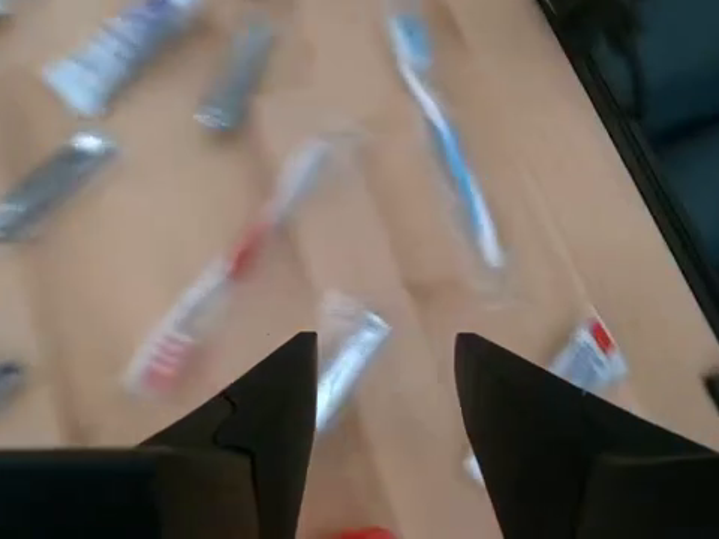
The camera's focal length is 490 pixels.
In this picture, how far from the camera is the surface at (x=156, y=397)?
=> 23.0 cm
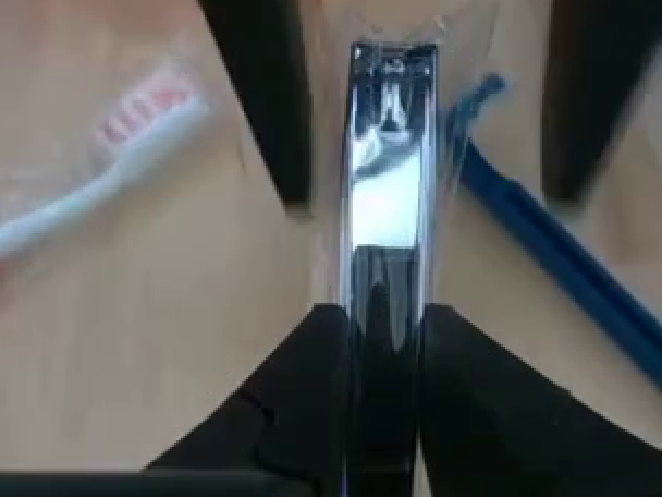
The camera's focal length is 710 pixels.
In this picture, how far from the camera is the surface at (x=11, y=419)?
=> 17.5 cm
